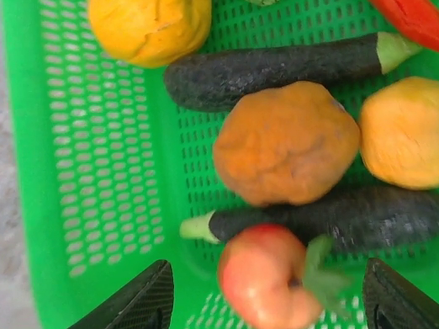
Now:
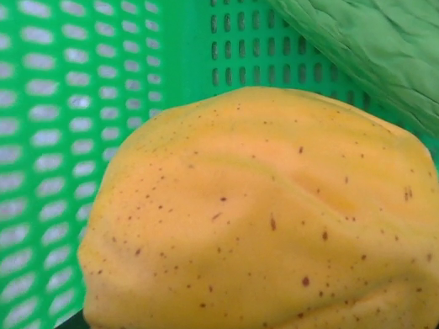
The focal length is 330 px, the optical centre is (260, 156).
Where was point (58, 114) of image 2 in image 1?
[153, 155]
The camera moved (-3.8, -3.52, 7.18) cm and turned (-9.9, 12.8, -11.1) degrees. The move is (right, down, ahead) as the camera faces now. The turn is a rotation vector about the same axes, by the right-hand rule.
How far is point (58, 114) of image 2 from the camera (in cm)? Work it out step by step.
In image 1: (153, 155)
Lens distortion: small
Corrected for the turn = (153, 155) rotated by (9.9, -12.8, 11.1) degrees = (69, 63)
Shift in y = 63 − 114 = -51 px
Pixels from centre = 63 − 156 = -93 px
Depth = (focal length × move down − pixels from centre × move ahead) ÷ shift = (330 × (-3.52) − (-93) × 7.18) ÷ (-51) = (-1161.6 − (-667.74)) ÷ (-51) = -493.86 ÷ (-51) = 9.7 cm
